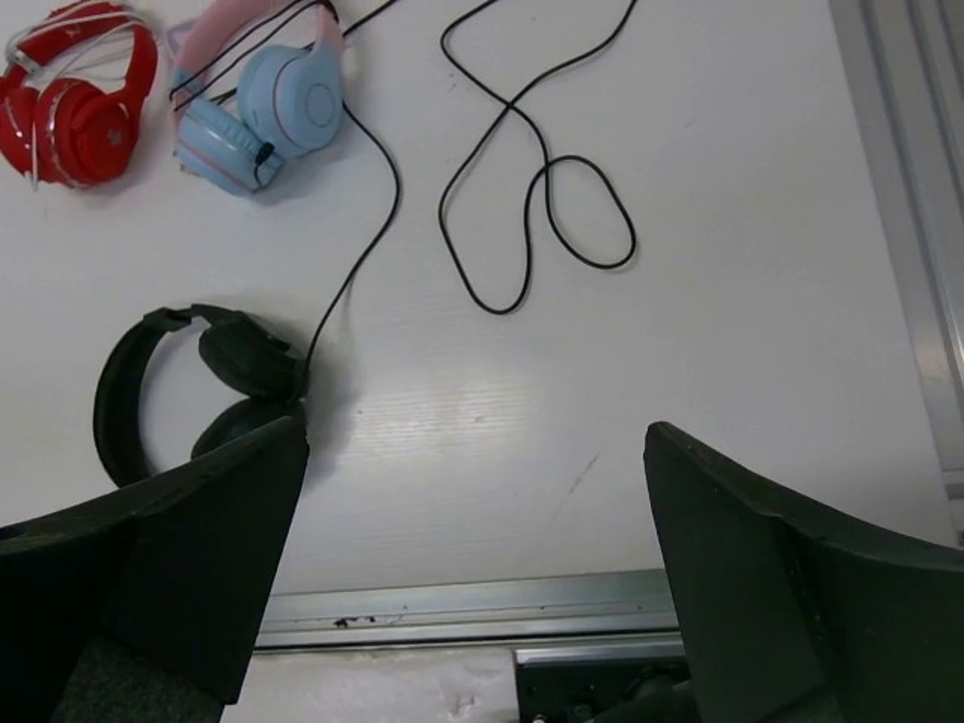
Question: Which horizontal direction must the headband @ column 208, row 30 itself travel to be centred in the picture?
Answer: right

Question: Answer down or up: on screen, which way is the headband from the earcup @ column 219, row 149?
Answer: up

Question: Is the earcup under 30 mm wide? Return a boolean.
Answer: false

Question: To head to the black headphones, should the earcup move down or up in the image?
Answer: down

